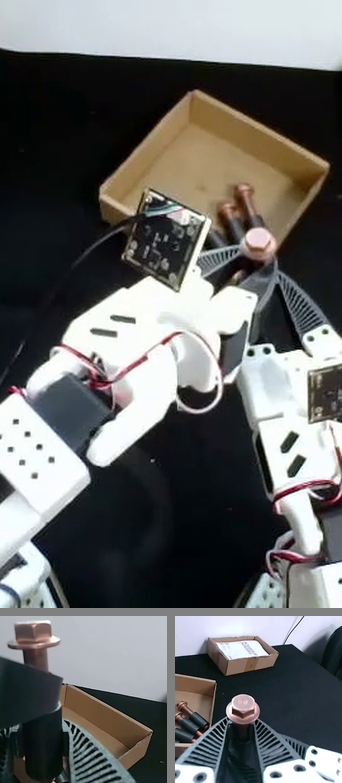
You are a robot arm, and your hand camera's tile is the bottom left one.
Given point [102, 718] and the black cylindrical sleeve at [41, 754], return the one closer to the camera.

black cylindrical sleeve at [41, 754]

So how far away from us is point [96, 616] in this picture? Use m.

0.43

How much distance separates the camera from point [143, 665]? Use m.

0.45

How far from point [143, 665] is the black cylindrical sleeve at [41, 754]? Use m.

0.37

